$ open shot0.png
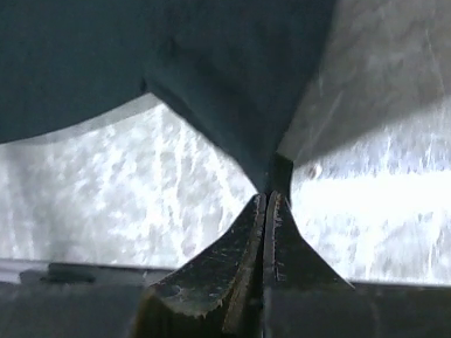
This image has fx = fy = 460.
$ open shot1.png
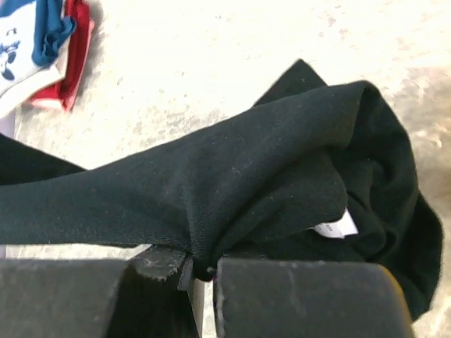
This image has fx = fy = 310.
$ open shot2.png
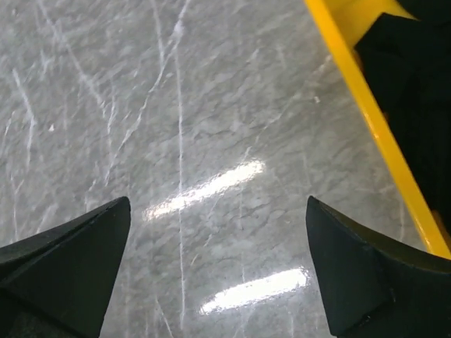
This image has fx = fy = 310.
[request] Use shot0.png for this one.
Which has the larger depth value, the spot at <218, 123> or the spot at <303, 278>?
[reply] the spot at <218, 123>
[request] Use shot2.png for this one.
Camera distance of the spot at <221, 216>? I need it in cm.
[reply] about 34.0 centimeters
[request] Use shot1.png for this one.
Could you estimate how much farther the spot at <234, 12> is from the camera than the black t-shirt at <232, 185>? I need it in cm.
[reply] about 35.6 centimeters
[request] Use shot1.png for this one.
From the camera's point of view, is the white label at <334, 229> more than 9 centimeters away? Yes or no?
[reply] yes
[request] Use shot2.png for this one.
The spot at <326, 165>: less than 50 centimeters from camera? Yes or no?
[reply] yes
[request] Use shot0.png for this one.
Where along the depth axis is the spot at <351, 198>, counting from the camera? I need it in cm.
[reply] about 28.1 centimeters
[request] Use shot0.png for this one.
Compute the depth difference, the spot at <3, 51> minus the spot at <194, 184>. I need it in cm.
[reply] about 9.5 centimeters
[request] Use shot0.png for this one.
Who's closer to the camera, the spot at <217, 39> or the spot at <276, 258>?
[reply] the spot at <276, 258>
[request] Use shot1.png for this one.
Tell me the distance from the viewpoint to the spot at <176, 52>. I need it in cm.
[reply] about 51.2 centimeters
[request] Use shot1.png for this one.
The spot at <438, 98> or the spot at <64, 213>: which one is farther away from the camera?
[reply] the spot at <438, 98>
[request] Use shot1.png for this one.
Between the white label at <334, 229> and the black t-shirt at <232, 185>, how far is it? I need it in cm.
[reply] about 9.2 centimeters
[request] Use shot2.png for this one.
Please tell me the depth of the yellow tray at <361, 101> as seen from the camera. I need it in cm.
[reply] about 23.2 centimeters
